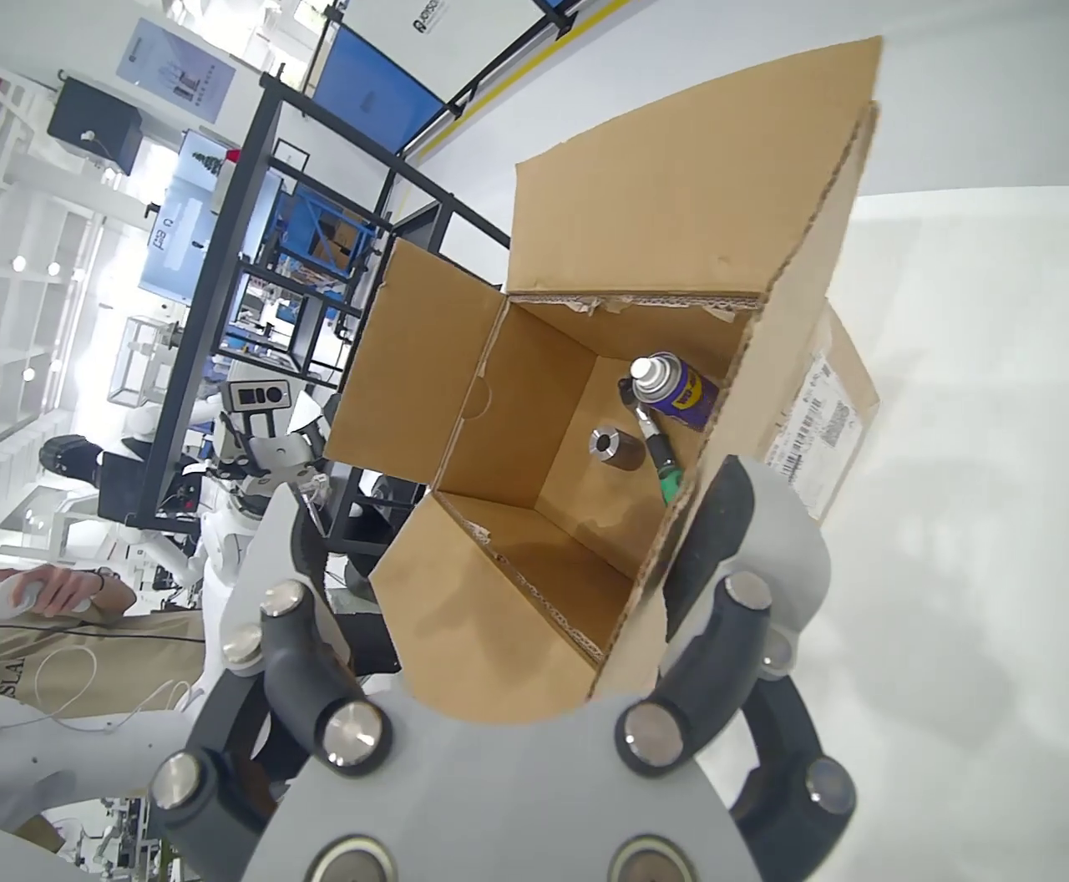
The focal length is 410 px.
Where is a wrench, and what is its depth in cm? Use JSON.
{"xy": [615, 447], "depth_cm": 39.2}
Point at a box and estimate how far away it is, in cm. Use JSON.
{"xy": [668, 208], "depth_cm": 26.5}
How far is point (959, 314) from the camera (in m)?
0.258
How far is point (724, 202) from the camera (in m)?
0.233
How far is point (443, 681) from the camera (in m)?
0.289
